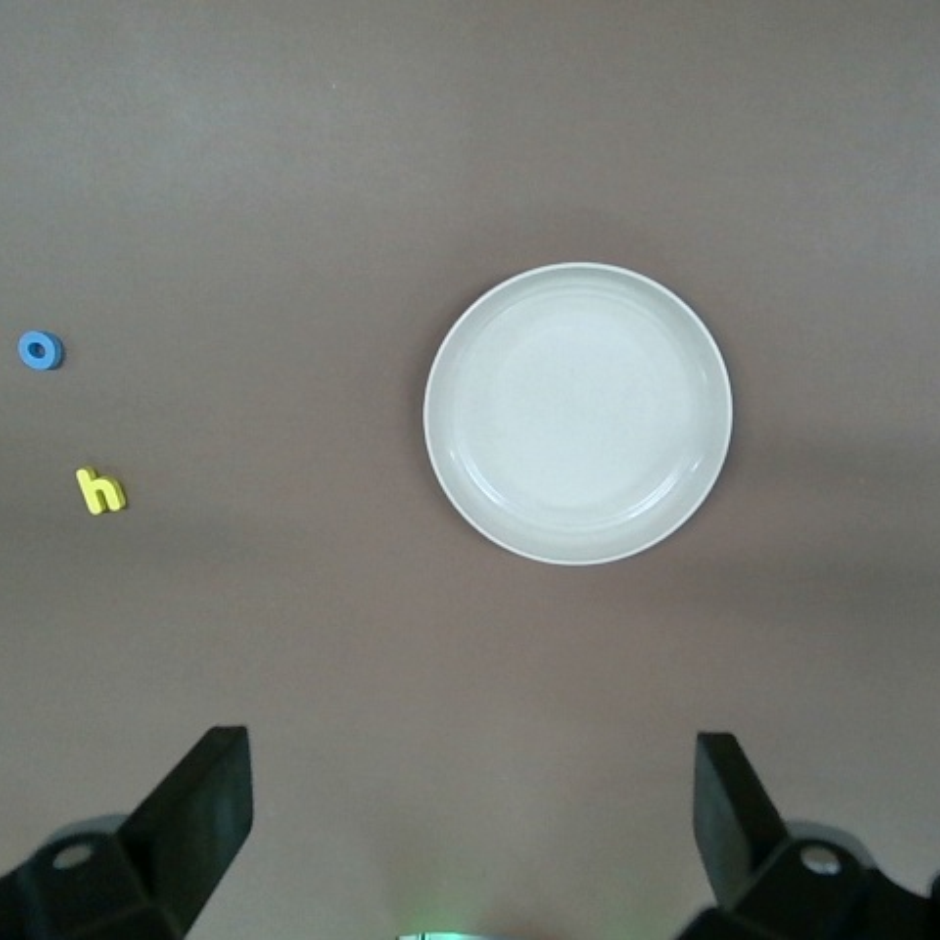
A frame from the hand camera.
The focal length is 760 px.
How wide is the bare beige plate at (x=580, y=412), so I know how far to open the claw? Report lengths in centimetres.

about 20.0 centimetres

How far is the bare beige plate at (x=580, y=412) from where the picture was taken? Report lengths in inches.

about 20.0 inches

